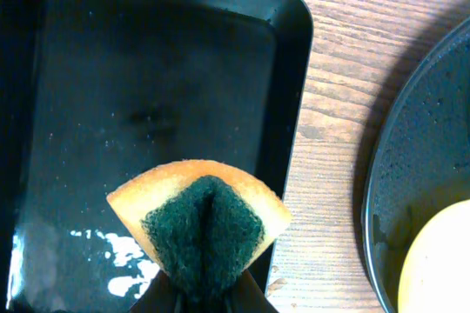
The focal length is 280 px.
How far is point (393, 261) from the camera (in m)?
0.26
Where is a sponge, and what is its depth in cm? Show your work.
Position in the image: (203, 216)
Edge pixels: (158, 166), (247, 265)
Size in pixels = sqrt((247 - 158)^2 + (265 - 166)^2) = 133 px
Physical size: about 3.8 cm
Distance = focal length * physical size / size in pixels = 280 * 3.8 / 133 = 8.0 cm
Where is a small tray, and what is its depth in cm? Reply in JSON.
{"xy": [139, 83], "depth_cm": 20.8}
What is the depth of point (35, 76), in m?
0.19
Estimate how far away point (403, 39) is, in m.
0.24
